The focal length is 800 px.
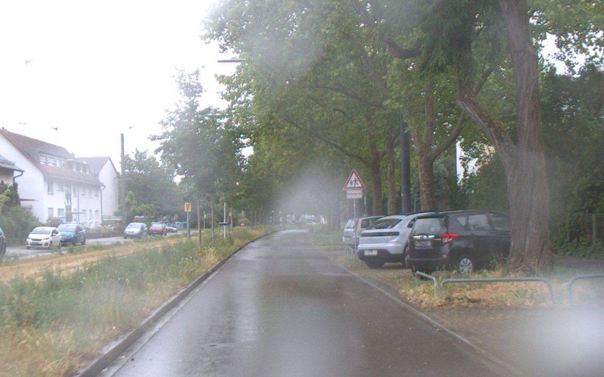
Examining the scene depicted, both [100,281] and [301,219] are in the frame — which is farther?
[301,219]

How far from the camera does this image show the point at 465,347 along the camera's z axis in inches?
383

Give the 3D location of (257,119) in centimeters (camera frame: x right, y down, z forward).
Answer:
(-222, -332, 4039)

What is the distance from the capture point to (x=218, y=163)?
31.6 meters

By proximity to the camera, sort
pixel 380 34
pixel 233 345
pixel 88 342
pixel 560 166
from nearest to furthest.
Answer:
pixel 88 342 → pixel 233 345 → pixel 380 34 → pixel 560 166

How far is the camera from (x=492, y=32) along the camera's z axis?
17.2 metres

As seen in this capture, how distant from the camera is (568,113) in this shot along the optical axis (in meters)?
28.3

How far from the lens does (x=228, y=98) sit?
47.2 meters

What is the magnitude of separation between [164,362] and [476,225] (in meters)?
12.1

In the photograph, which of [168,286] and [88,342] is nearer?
[88,342]

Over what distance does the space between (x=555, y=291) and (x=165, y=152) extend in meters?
20.4

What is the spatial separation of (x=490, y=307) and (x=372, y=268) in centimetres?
1204

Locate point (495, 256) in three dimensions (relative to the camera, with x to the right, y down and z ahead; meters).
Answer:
(3.86, 1.29, 16.00)

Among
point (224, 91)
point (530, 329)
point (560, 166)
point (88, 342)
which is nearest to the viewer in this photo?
point (88, 342)

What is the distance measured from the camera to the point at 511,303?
13153mm

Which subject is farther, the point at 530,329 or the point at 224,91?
the point at 224,91

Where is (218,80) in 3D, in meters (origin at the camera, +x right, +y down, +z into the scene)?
(-4.96, -6.11, 47.69)

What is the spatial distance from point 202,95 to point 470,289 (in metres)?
18.6

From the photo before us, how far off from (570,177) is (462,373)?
18264 millimetres

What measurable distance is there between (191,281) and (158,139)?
13.7 meters

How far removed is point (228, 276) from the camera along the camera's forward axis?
2251 cm

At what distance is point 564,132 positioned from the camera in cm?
2751

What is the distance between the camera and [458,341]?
10.2 m
